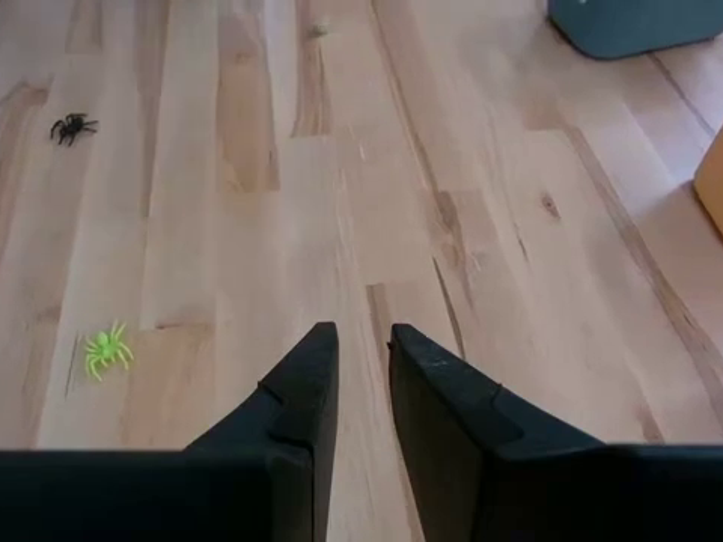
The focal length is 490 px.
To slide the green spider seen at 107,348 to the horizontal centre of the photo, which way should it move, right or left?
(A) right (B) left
(A) right
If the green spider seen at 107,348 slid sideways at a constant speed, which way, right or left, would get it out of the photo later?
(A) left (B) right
(B) right
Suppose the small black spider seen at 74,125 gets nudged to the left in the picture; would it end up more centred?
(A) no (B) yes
(A) no
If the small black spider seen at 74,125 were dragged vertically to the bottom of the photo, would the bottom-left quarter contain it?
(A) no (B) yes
(B) yes
